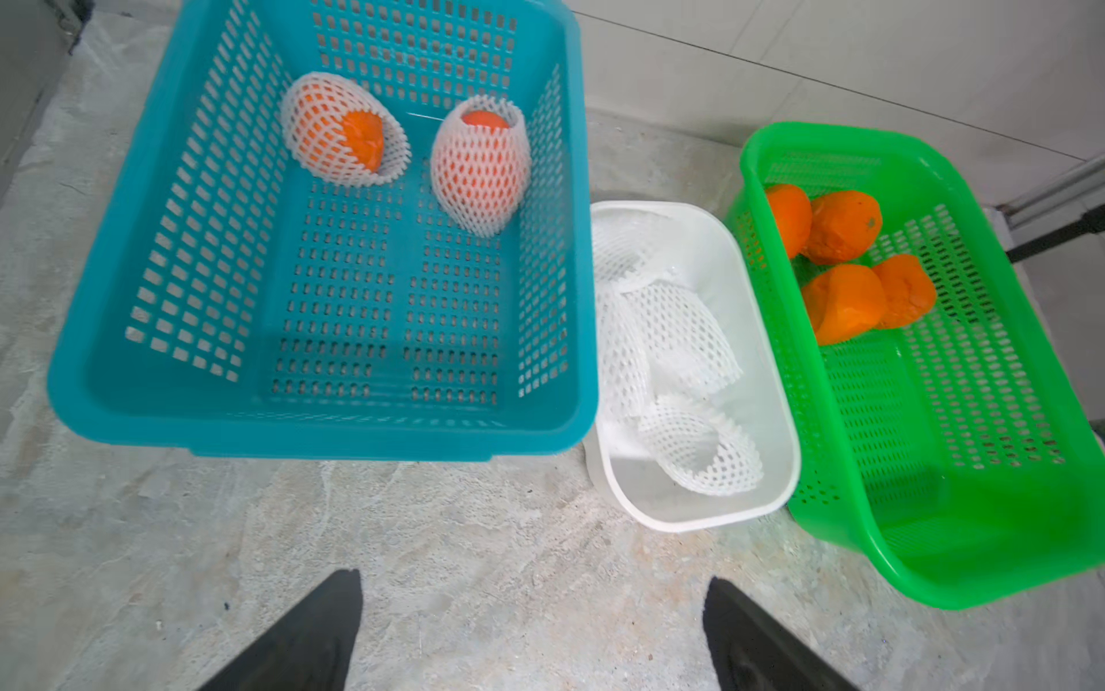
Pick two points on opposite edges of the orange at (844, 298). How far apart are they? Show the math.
Actual span ≈ 6.4 cm
Opposite edges: (834, 267), (856, 335)
Span in the image = √((856 - 834)² + (335 - 267)²) = 71 px
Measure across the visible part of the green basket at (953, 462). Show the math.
Actual span ≈ 38.0 cm
Opposite edges: (869, 130), (974, 605)
Span in the image = √((974 - 869)² + (605 - 130)²) = 486 px
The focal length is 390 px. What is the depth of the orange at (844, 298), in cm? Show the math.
Distance from the camera = focal length × actual span / span in the image = 390 × 6.4 / 71 = 35.2 cm
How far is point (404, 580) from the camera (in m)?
0.264
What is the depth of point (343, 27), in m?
0.319
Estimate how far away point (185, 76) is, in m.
0.224
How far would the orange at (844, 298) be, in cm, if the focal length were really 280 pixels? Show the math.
Distance from the camera = focal length × actual span / span in the image = 280 × 6.4 / 71 = 25.2 cm
